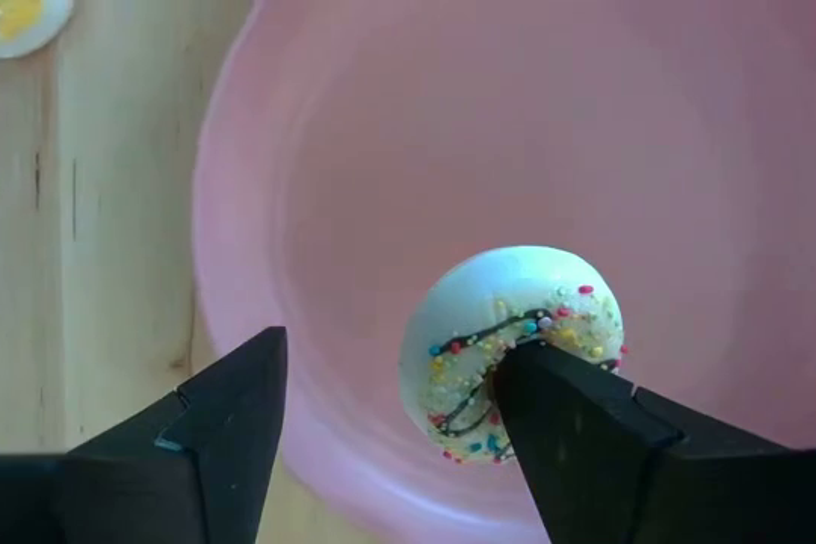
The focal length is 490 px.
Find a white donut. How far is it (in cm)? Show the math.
Location: (525, 293)
Edges: (414, 421), (594, 269)
Apparent size = √((594 - 414)² + (421 - 269)²) = 236 px
True size ≈ 4.7 cm
Distance from the camera = focal length · true size / apparent size = 490 · 4.7 / 236 = 9.8 cm
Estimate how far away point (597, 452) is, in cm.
7.0
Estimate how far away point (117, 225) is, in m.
0.159
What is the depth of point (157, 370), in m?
0.165
